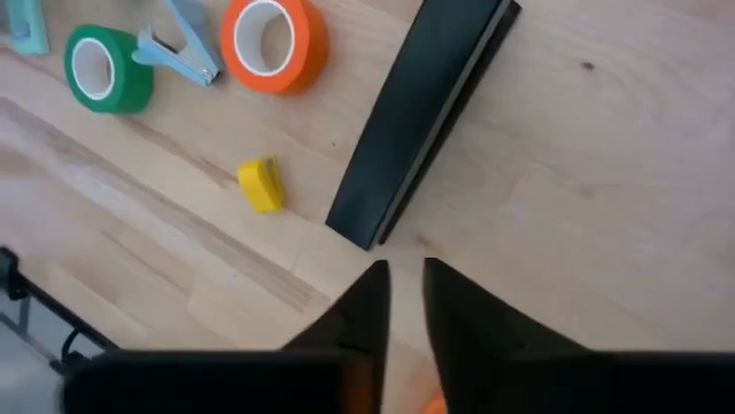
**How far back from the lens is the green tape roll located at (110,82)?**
approx. 272mm

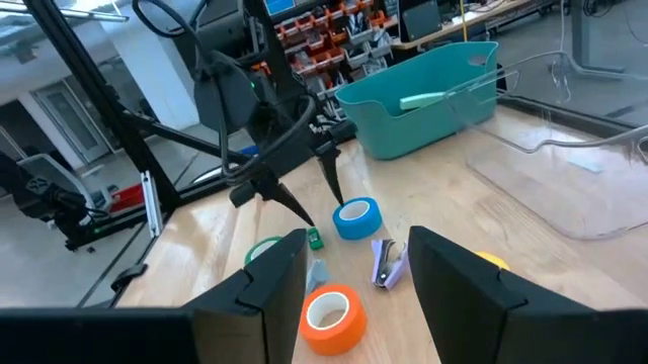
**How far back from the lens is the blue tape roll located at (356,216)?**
approx. 456mm

